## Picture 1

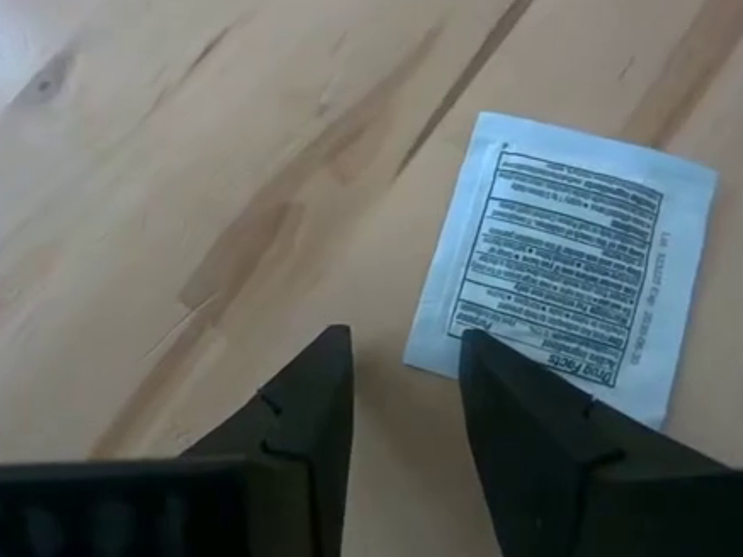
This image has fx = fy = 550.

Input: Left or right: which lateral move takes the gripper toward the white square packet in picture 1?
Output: Right
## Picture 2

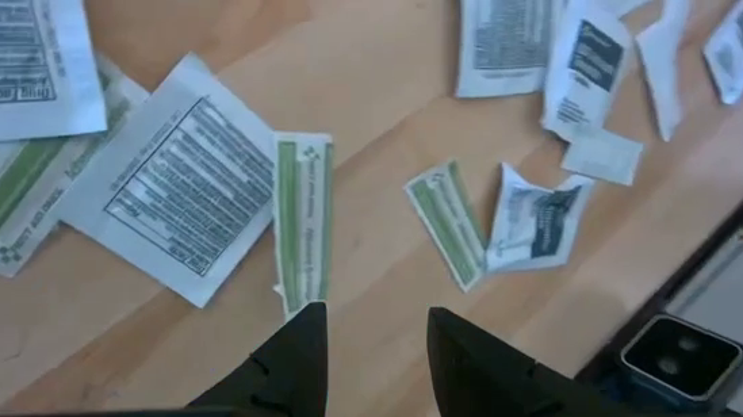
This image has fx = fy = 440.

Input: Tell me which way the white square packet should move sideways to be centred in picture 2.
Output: Right
